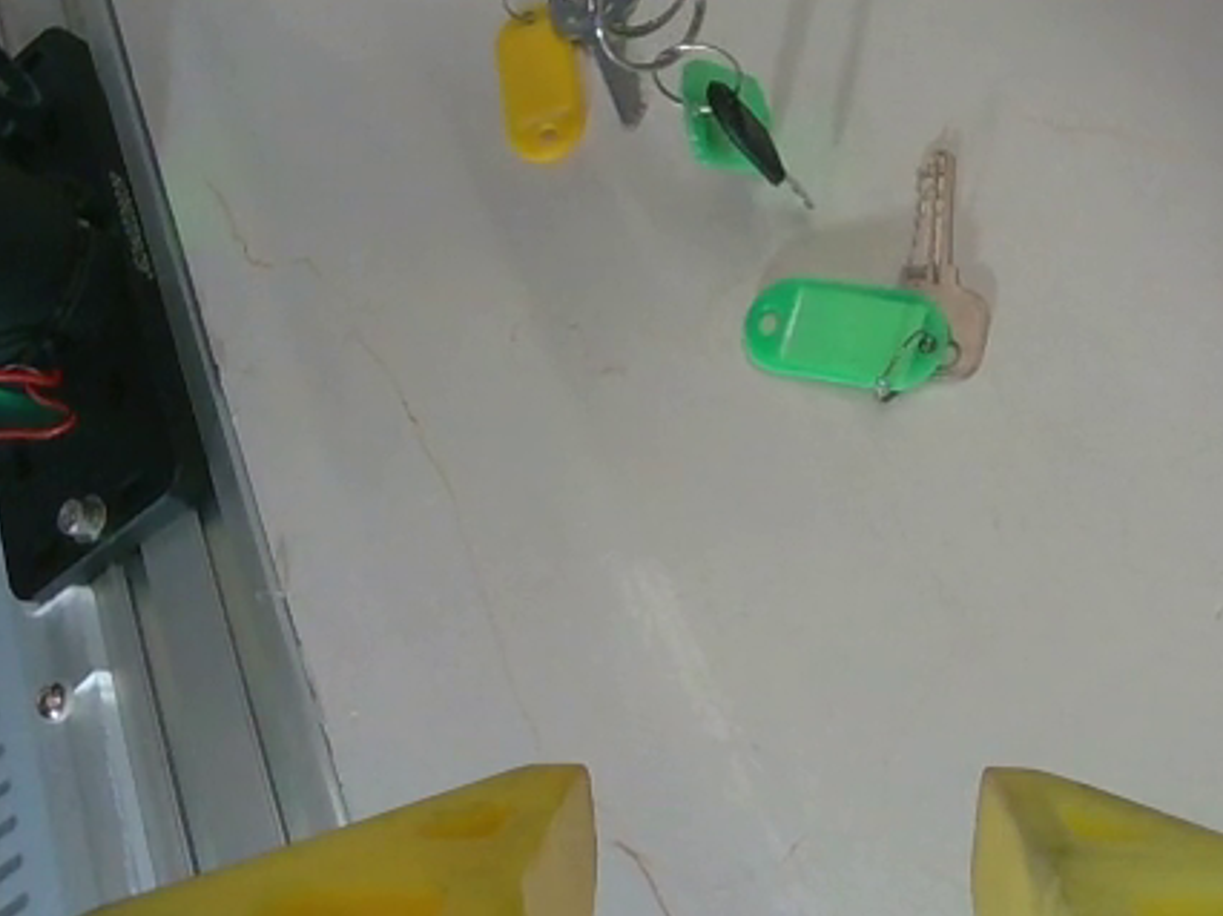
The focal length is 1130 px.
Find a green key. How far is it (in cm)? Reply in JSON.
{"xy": [868, 337], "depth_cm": 23.9}
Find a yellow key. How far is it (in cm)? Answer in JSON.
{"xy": [541, 87], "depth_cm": 29.6}
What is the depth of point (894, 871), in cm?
21.4
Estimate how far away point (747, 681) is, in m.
0.235
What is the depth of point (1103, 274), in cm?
22.8
